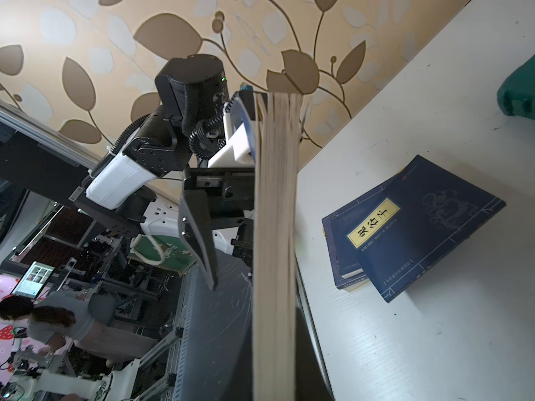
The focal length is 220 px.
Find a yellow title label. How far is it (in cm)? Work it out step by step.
Location: (386, 211)
Endpoints: (352, 243), (393, 203)
Size in pixels = sqrt((393 - 352)^2 + (243 - 203)^2) = 57 px
Real size ≈ 9.3 cm
Distance = focal length * real size / size in pixels = 220 * 9.3 / 57 = 35.9 cm
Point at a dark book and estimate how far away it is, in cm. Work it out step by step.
Location: (393, 231)
Endpoints: (374, 188), (435, 262)
Size in pixels = sqrt((435 - 374)^2 + (262 - 188)^2) = 96 px
Real size ≈ 15.5 cm
Distance = focal length * real size / size in pixels = 220 * 15.5 / 96 = 35.5 cm
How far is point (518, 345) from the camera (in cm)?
24.1
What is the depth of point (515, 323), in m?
0.25
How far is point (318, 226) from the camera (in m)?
0.54
